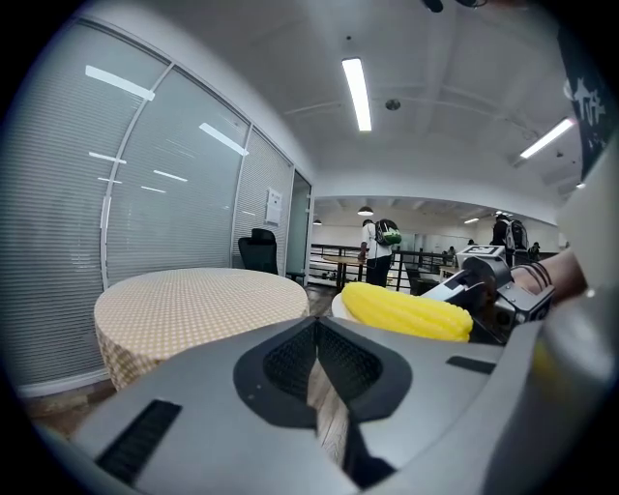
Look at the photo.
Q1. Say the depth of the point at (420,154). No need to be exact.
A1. 7 feet

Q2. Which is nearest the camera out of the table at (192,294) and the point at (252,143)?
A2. the table at (192,294)

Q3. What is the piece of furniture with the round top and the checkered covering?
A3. It is a table covered with a checkered tablecloth.

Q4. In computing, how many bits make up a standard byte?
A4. Eight

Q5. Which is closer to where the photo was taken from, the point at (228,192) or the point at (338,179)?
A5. the point at (228,192)

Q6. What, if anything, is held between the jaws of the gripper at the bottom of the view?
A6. Nothing

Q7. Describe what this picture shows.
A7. A fisheye view from a gripper shows a yellow ear of corn and a round table with a checkered cloth in an office-like room, with people wearing backpacks in the background.

